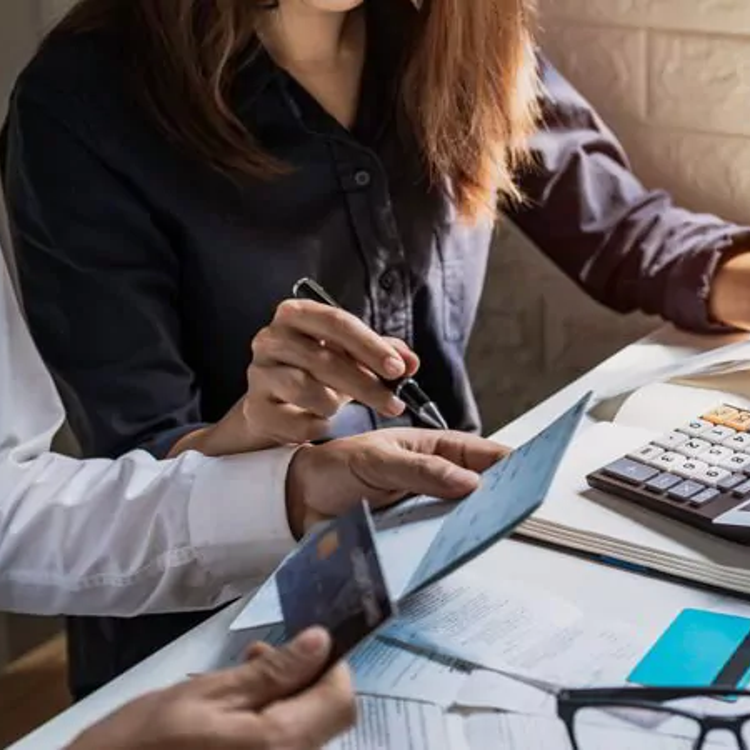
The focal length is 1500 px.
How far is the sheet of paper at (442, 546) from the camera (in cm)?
86.5
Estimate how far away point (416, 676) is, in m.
0.836
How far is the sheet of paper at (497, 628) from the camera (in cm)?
87.1
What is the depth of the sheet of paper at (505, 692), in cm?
81.2
